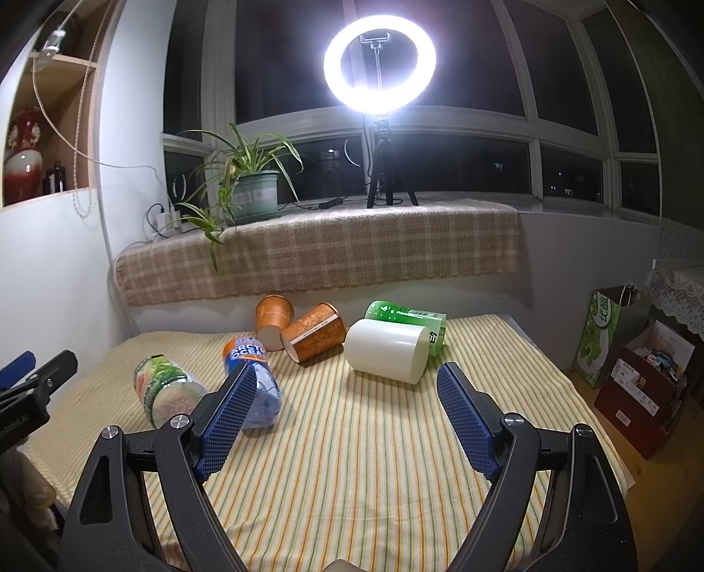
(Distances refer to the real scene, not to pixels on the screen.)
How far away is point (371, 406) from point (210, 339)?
0.359 meters

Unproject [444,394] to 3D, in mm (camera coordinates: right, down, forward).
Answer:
(40, 42, 100)

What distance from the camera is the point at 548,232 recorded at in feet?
1.511

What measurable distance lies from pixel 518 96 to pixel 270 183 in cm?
143.8

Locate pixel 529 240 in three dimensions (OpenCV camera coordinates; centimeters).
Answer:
(38.7, -11.0, 47.1)

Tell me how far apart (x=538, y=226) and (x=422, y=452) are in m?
0.502

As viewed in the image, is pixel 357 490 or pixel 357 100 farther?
pixel 357 100

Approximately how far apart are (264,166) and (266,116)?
2.498 ft

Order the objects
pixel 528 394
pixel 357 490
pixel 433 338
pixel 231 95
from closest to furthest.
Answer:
pixel 357 490 < pixel 528 394 < pixel 433 338 < pixel 231 95

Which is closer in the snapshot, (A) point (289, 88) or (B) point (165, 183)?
(B) point (165, 183)

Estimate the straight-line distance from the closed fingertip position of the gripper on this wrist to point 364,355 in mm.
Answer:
215

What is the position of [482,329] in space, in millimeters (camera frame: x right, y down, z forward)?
(240, 66, 432)

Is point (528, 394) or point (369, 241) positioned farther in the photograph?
point (369, 241)

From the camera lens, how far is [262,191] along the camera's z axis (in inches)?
23.32

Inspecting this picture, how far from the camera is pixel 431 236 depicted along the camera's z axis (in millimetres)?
479

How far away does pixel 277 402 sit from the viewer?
10.86 inches

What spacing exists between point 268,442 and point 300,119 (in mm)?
1268

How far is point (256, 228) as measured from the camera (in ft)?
1.597

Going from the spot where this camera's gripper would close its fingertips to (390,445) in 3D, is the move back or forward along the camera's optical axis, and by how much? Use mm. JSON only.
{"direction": "forward", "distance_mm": 118}

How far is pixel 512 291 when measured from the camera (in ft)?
1.691

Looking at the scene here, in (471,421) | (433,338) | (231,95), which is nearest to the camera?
(471,421)

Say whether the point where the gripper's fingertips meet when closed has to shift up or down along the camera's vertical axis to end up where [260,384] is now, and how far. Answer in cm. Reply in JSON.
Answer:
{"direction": "down", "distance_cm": 6.2}

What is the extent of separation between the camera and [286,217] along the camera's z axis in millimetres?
553

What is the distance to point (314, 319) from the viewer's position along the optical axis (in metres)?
0.406

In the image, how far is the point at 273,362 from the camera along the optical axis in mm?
411

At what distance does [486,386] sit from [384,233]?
310 mm

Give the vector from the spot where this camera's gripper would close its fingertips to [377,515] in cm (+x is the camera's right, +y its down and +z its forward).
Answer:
(2.5, 15.3, 4.2)
